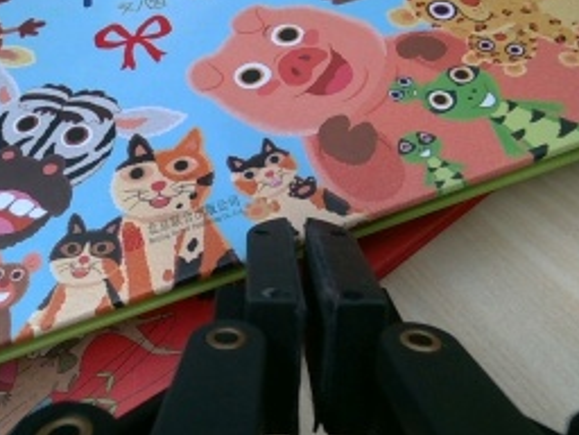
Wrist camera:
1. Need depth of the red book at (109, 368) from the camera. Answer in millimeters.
106 mm.
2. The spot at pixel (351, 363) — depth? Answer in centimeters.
It's 7.2 cm away.
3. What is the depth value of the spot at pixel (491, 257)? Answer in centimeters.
About 13.8 cm.
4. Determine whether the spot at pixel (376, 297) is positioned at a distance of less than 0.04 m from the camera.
no
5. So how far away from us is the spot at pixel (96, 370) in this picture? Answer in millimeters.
About 107 mm from the camera.
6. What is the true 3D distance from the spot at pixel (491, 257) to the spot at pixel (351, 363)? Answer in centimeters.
It comes to 8.1 cm.
